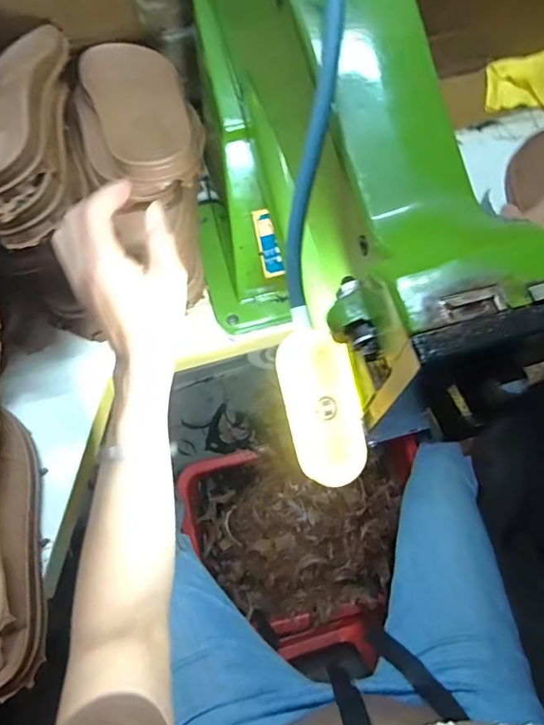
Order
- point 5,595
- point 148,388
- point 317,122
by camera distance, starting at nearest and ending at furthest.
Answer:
point 317,122
point 148,388
point 5,595

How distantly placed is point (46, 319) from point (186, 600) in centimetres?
39.0

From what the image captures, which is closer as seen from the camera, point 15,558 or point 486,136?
point 15,558

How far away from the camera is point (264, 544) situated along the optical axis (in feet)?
3.218

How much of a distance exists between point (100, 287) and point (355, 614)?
916 mm

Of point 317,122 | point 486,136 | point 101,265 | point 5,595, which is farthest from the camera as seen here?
point 486,136

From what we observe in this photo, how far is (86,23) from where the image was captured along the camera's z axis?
532 mm

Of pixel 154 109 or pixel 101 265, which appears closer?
pixel 101 265

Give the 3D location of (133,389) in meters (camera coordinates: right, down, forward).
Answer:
(-0.100, 0.020, 0.339)

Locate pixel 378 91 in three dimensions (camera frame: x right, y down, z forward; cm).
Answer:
(4.9, -12.5, 21.6)

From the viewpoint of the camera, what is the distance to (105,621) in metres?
0.343

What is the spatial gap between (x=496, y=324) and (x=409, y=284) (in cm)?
3.2

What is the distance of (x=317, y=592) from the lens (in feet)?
3.169

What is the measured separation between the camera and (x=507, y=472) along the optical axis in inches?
49.01

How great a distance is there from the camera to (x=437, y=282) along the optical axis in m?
0.163

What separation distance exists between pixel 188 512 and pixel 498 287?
0.987m

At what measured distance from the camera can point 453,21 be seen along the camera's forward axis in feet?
2.384

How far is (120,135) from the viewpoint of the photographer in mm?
425

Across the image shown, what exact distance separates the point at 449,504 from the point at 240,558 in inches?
21.85

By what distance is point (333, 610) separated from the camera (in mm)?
961

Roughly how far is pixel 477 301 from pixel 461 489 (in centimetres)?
58.1

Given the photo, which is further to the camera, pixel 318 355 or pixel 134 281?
pixel 134 281

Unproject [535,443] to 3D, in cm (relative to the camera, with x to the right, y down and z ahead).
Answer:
(66.8, 20.5, 118.9)
